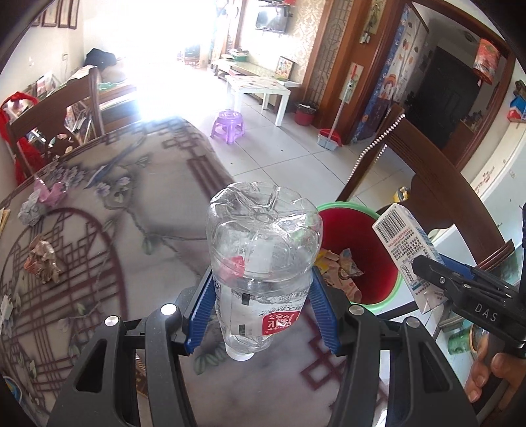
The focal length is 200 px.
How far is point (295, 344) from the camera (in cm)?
22.4
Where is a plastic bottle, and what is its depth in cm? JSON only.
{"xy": [263, 232], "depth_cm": 9.4}
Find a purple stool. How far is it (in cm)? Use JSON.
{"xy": [230, 123], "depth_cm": 160.3}
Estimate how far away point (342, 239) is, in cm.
47.8
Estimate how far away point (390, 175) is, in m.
1.922
